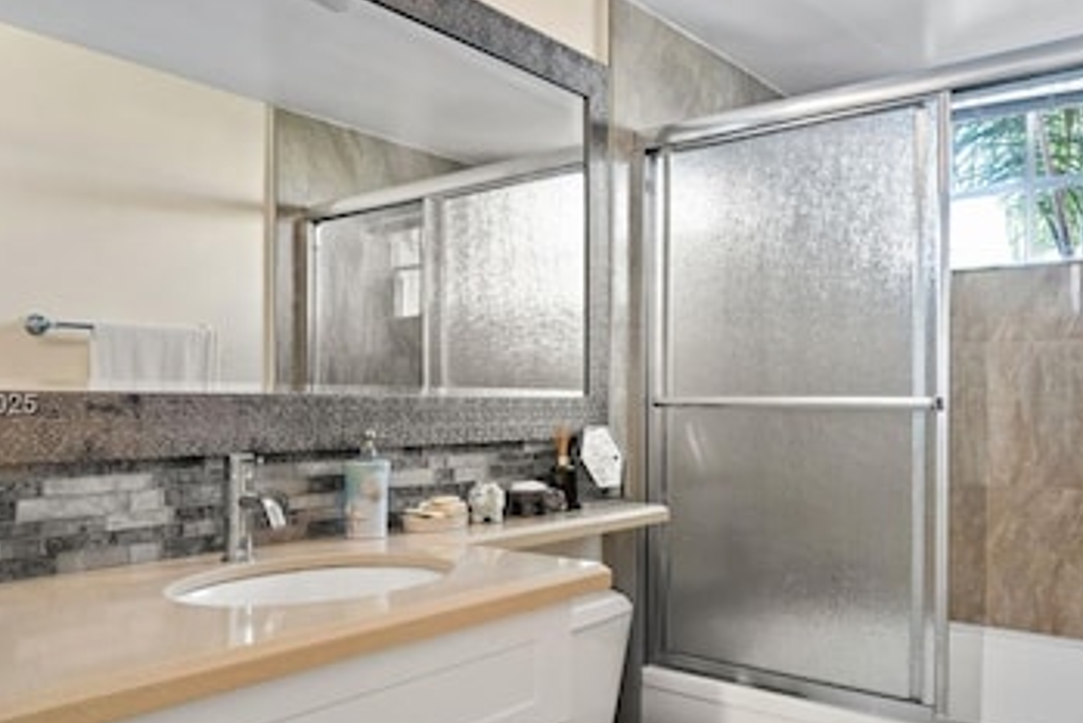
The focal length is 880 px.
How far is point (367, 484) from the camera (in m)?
1.68
